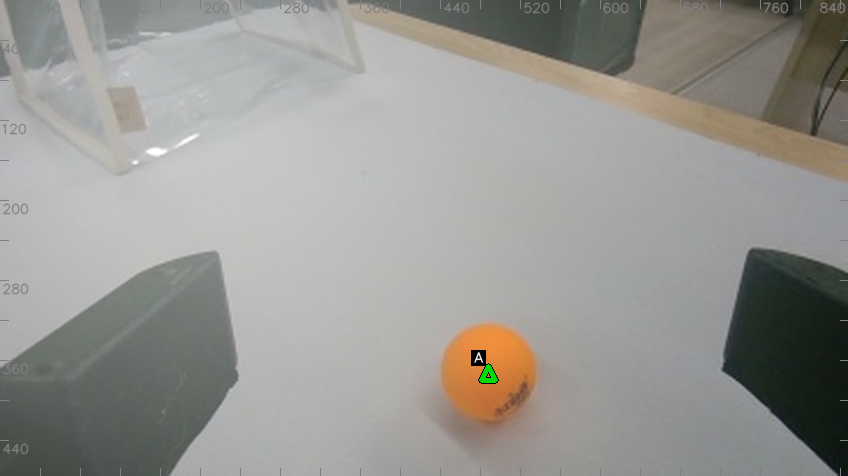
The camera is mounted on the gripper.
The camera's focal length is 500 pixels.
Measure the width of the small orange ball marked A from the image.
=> I'd put it at 3.9 centimetres.
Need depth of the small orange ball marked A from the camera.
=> 19.5 centimetres or so.
